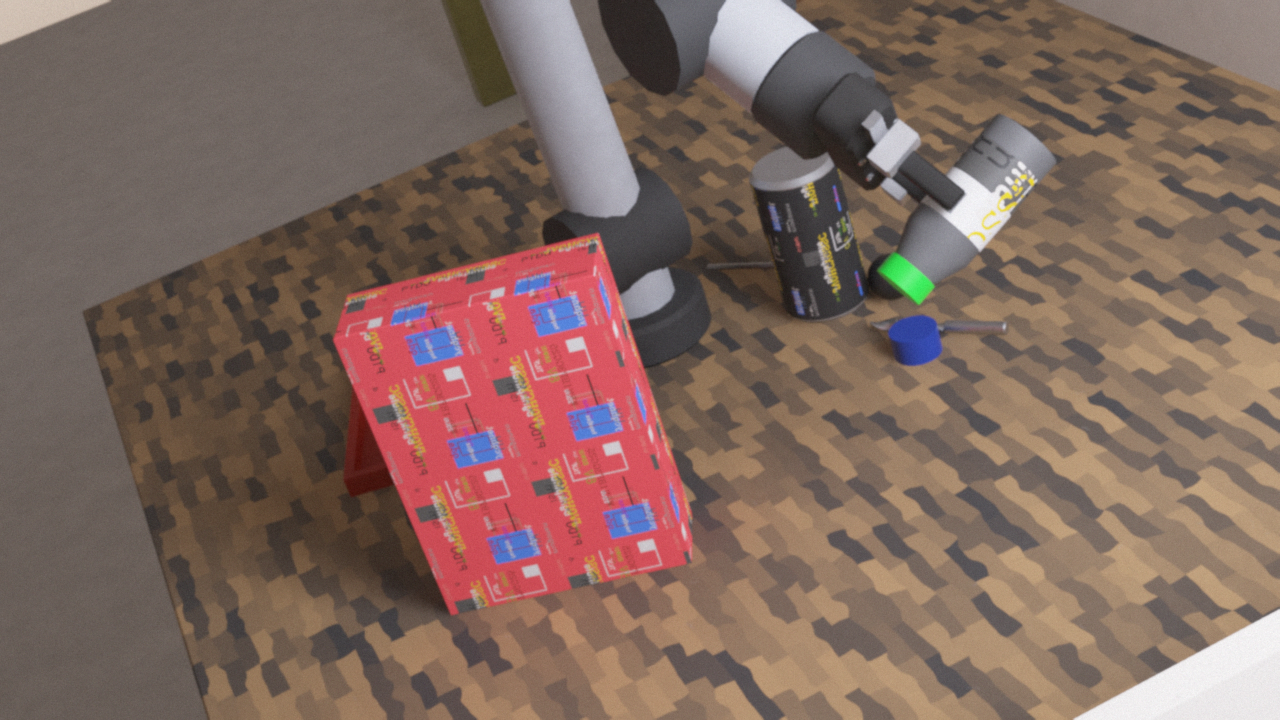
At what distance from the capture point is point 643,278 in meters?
1.414

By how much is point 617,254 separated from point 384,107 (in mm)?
2814

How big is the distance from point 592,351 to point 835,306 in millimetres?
330

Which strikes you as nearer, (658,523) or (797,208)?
(658,523)

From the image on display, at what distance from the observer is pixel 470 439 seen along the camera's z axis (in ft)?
3.801

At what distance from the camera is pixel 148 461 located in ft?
5.017

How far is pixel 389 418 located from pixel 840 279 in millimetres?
399

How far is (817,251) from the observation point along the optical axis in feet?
4.520

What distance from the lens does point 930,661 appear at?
1064 millimetres

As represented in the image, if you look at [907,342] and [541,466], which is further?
[907,342]

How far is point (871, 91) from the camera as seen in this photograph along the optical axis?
996 mm

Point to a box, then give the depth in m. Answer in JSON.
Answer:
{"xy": [518, 425], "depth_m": 1.153}

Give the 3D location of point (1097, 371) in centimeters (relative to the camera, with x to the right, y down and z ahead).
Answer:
(30.8, 0.8, 125.9)

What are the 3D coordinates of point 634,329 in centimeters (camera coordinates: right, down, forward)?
(-0.4, -2.3, 141.4)

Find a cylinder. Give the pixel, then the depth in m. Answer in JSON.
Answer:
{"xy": [915, 340], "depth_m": 1.317}

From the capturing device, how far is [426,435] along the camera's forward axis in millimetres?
1158

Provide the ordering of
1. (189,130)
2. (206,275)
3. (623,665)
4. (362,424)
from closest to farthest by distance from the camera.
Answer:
(623,665), (362,424), (206,275), (189,130)

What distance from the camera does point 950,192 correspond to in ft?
3.282

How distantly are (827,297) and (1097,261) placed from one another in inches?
7.84
